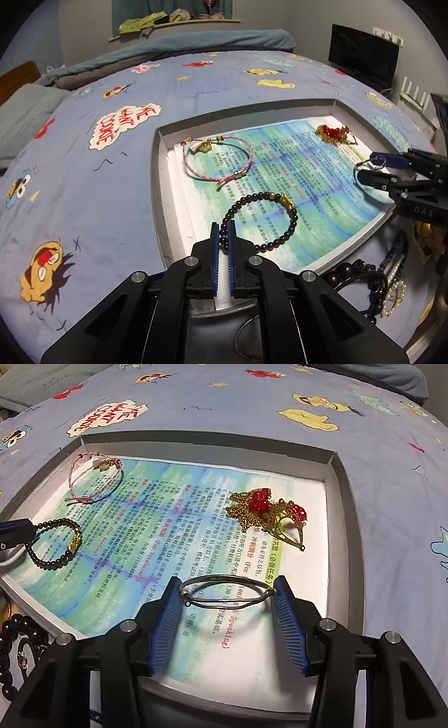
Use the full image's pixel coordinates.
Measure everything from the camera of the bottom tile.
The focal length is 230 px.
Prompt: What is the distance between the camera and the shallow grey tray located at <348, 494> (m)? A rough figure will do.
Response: approximately 0.14 m

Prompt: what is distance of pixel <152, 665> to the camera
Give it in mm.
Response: approximately 66 mm

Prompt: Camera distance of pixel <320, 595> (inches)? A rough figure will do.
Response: approximately 5 in

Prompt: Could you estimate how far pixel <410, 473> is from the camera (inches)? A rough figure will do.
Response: approximately 9 in

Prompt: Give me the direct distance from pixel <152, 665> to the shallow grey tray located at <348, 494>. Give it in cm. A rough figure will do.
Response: approximately 15 cm

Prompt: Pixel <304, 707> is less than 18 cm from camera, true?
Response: yes

